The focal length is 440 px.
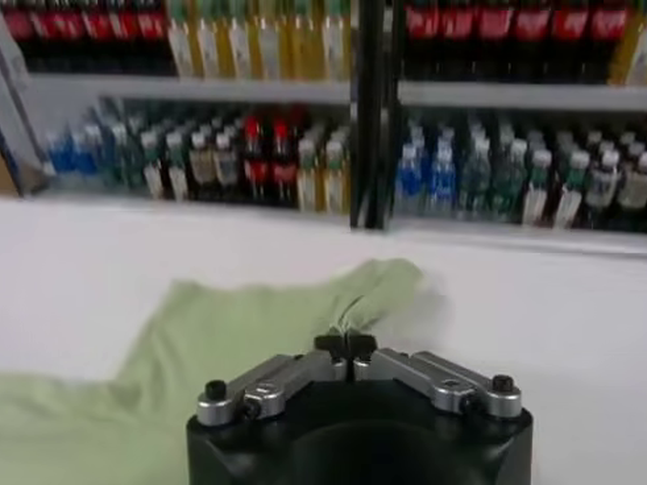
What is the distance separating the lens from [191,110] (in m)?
1.34

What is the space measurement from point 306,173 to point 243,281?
850 mm

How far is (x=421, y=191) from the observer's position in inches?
42.07

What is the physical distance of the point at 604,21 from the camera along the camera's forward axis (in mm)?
835

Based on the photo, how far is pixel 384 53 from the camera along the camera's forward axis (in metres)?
0.86

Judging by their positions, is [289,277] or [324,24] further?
[324,24]

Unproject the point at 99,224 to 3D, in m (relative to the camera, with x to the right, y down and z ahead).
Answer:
(-0.181, -0.014, 0.358)

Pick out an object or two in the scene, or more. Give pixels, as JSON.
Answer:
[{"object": "shirt", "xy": [224, 345]}]

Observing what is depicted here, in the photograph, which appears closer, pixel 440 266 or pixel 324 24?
pixel 440 266

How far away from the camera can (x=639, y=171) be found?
0.94 m

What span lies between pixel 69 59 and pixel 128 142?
238mm

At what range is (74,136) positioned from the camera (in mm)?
1229

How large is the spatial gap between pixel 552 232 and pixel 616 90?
1.091ft

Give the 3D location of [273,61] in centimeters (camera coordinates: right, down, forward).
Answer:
(-11.4, -41.5, 100.9)

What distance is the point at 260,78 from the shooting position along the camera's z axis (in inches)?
40.91

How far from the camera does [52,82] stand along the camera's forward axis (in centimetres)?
111.4

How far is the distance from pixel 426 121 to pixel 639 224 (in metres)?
0.57
